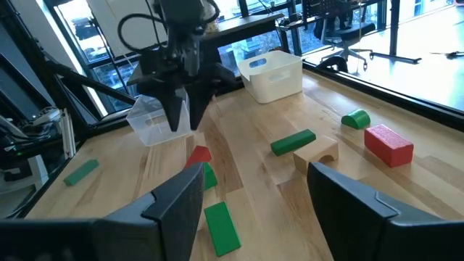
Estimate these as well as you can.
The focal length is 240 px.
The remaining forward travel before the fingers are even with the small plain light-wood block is 21.5 cm.
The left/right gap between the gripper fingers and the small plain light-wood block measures 11.4 cm right.
